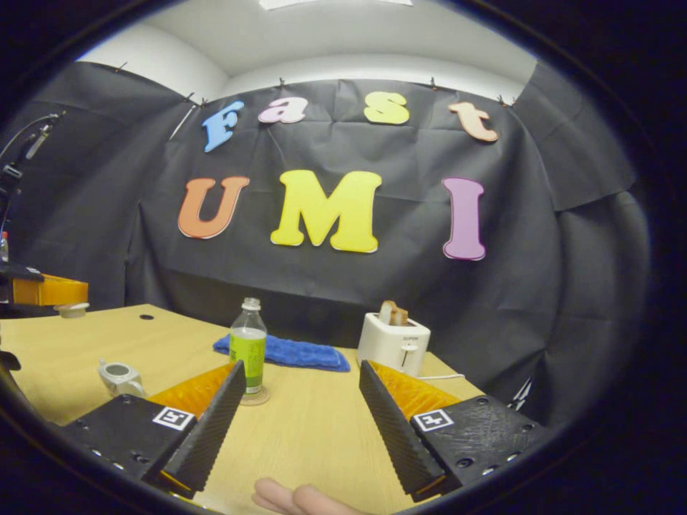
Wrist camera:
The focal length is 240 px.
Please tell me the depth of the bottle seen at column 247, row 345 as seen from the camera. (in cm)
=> Approx. 31.5cm.
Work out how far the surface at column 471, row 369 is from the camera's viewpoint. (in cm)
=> Approx. 59.6cm.
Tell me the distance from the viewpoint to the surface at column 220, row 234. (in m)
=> Approx. 0.816m.
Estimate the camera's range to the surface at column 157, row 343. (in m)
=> Approx. 0.424m.
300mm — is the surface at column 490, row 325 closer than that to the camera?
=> Nope.
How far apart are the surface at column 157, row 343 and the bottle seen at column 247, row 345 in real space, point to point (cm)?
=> Approx. 37.2cm.
